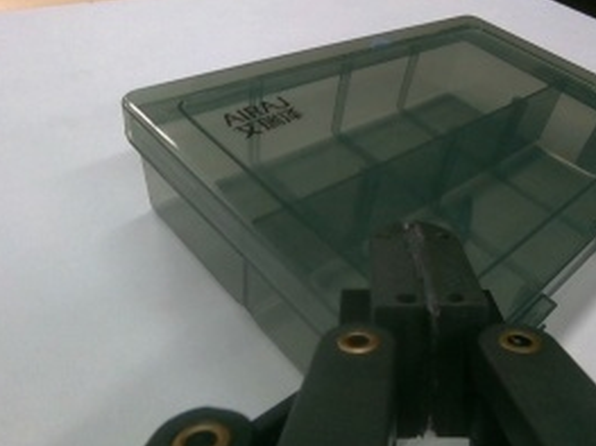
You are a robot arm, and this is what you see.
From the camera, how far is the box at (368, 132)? Maybe 9.9 in.
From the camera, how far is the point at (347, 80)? Maybe 9.1 in.
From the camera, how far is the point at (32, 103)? Maybe 9.5 in.
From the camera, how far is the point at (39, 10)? Maybe 12.0 in.
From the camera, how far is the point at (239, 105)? Maybe 7.8 in.
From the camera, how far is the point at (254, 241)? Maybe 5.2 in.
